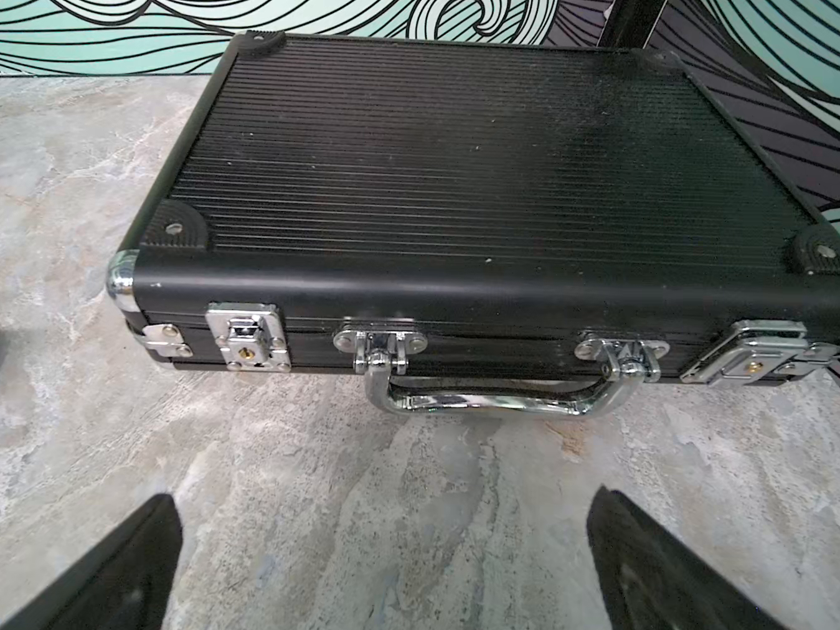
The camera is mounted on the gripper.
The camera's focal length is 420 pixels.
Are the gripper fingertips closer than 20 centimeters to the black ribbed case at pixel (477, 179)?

Yes.

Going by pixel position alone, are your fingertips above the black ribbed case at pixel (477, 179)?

No.

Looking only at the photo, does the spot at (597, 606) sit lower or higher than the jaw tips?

Lower.

